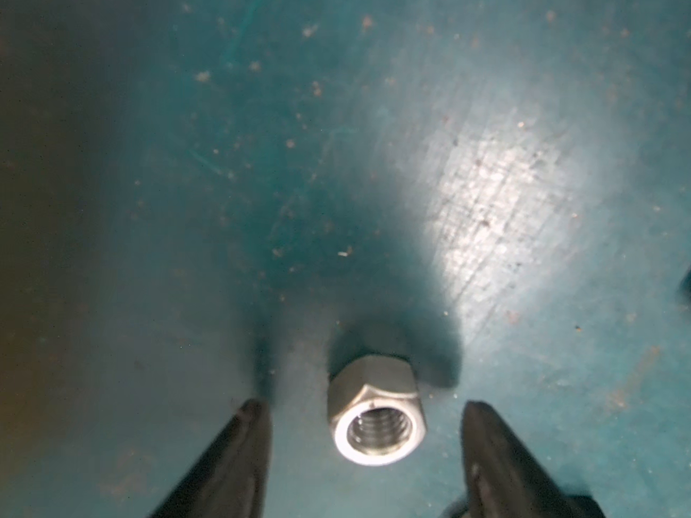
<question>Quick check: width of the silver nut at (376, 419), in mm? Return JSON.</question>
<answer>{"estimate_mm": 23}</answer>
